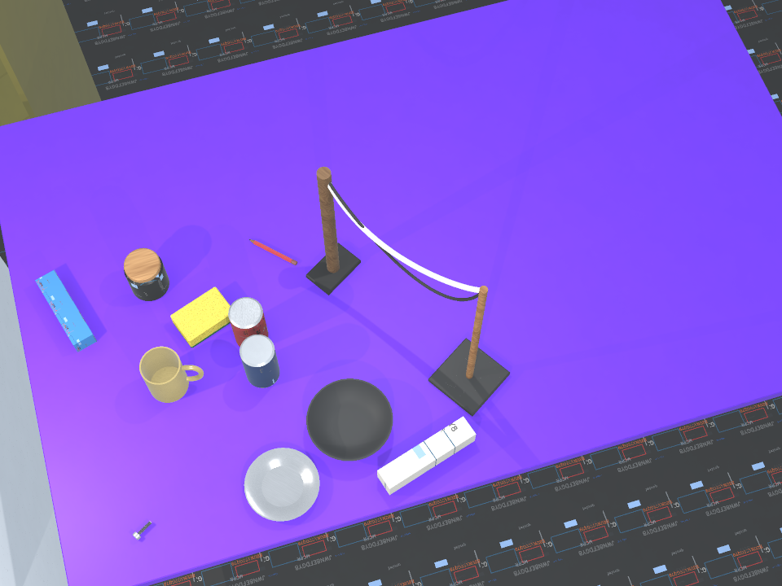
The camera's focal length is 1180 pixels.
Measure the straight-line distance from the bowl located at <349, 419> to the spot at pixel <327, 404>.
[1] 0.10 meters [2] 0.18 meters [3] 0.03 meters [4] 0.05 meters
[4] 0.05 meters
Tell me how far into the scene the bowl located at <349, 419> sits, measured from the camera.
[1] 18.93 meters [2] 9.35 meters [3] 4.62 meters [4] 2.28 meters
[4] 2.28 meters
what depth is the can located at <260, 360> at
[1] 3.65 meters [2] 2.20 meters [3] 1.33 meters
[2] 2.20 meters
